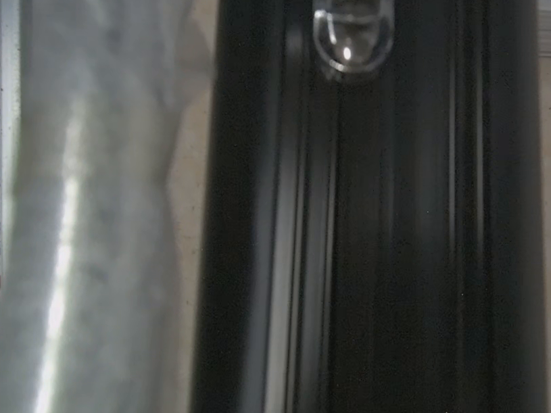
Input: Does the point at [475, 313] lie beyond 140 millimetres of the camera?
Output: No
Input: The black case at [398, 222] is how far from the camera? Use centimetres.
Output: Estimated at 6.5 centimetres.
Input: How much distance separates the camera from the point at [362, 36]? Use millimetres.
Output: It's roughly 66 millimetres from the lens.
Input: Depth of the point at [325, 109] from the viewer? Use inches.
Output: Close to 2.6 inches.
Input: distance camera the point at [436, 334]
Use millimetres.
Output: Roughly 62 millimetres from the viewpoint.
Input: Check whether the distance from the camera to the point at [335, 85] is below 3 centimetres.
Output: No
